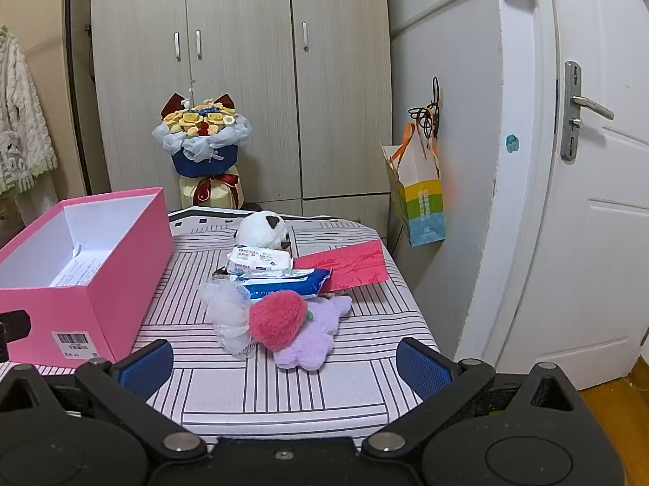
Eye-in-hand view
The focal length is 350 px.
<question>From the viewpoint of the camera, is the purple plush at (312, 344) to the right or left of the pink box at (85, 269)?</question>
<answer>right</answer>
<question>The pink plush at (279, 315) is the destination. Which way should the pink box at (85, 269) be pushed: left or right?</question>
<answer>right</answer>
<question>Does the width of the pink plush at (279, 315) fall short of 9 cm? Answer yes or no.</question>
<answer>yes</answer>
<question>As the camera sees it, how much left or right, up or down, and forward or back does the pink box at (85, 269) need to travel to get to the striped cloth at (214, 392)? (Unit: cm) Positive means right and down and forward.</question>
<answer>(+27.0, +11.3, -21.1)</answer>
